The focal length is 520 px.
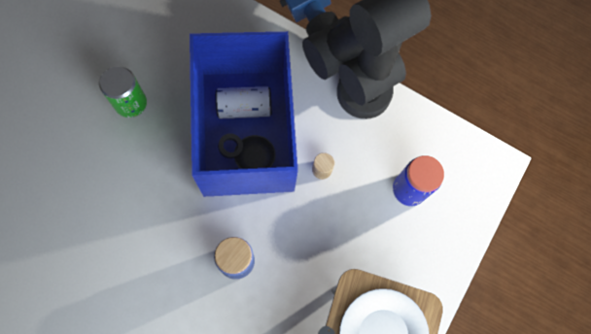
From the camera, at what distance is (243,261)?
3.283 feet

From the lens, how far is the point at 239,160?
3.807 ft

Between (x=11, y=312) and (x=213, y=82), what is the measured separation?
2.105ft

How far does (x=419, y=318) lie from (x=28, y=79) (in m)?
0.994

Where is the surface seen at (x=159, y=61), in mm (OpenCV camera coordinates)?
(-316, -246, 1237)

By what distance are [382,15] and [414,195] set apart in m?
0.381

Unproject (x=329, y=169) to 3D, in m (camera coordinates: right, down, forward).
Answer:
(0.073, 0.005, 1.120)

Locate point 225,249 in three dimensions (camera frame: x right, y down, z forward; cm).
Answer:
(-13.4, 15.9, 100.6)

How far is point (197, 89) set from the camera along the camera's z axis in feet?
3.601

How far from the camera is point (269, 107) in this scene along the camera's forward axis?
3.779ft

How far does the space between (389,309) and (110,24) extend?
0.915 meters

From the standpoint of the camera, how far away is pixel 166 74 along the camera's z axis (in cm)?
122.8

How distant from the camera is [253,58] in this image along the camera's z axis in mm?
1170

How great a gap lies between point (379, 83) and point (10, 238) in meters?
0.836

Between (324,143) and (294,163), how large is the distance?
0.695 ft

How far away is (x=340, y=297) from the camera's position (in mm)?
900

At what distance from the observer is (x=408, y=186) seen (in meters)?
1.054

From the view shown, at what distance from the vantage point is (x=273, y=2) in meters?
2.078
